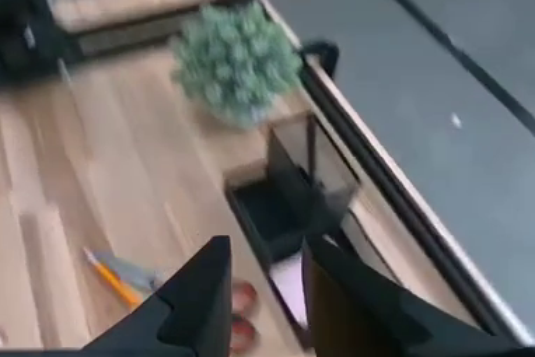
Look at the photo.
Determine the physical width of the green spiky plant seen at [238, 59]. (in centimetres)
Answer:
It measures about 12.6 cm.
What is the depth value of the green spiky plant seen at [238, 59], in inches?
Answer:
19.4 in, roughly.
